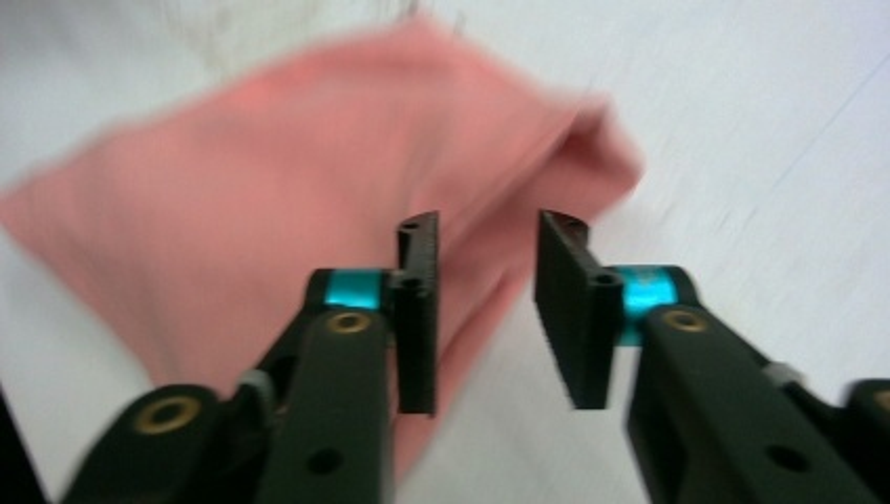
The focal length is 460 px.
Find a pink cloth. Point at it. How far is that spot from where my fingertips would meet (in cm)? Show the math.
Where the fingertips would meet: pixel (480, 278), depth ≈ 11.2 cm
Pink cloth: pixel (240, 194), depth ≈ 15.0 cm
Forward = object depth - fingertip depth = 15.0 - 11.2 = 3.8 cm
Right of the fingertips ≈ -7.6 cm
Down from the fingertips ≈ -2.5 cm
Total distance = √(forward² + right² + down²) = √(3.8² + (-7.6)² + (-2.5)²) = 8.9 cm
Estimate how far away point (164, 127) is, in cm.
16.7
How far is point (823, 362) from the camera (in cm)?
14.5
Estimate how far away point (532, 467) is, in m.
0.139
